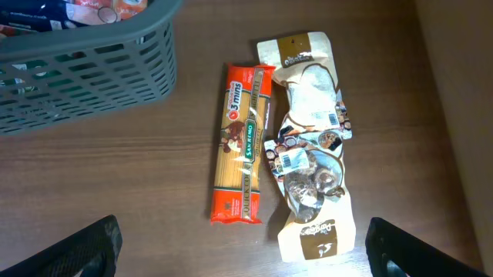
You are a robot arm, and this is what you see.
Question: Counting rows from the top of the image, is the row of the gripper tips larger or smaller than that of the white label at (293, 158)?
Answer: larger

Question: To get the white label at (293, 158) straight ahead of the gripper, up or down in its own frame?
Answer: down

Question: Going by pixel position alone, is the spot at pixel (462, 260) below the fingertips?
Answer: yes

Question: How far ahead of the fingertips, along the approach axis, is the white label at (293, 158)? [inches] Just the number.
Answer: 13.3

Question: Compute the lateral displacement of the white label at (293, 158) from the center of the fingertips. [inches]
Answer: right 3.5

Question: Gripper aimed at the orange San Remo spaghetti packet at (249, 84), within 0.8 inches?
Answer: no

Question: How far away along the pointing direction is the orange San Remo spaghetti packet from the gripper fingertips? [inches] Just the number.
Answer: 15.6

